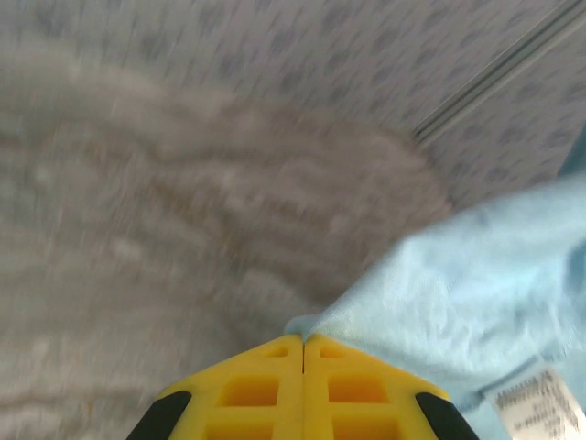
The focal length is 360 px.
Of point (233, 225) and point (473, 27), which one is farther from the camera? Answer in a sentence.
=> The farther one is point (473, 27).
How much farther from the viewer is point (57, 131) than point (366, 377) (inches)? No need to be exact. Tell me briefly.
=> Looks like 13 in.
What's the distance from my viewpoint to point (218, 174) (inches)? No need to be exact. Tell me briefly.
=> 19 in, roughly.
